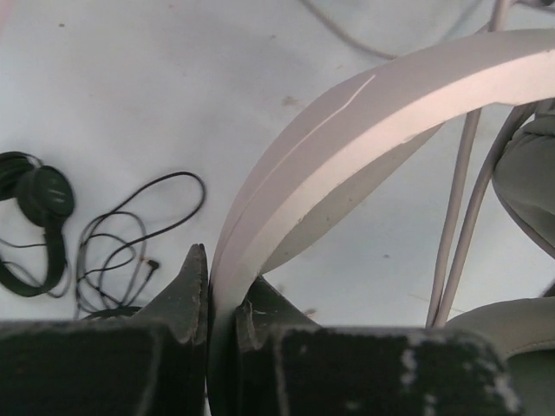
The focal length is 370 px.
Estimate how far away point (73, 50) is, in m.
0.479
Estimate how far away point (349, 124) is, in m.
0.082
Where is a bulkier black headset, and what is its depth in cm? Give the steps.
Location: (12, 177)
Opposite edges: (18, 293), (26, 154)
Span in the image = sqrt((26 - 18)**2 + (293 - 154)**2) = 139 px
Physical span ~ 17.6 cm
Depth = focal length * physical span / span in the image = 370 * 17.6 / 139 = 46.8 cm
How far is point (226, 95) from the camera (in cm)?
39.6
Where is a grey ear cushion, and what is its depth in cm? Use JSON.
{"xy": [545, 168], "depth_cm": 11.5}
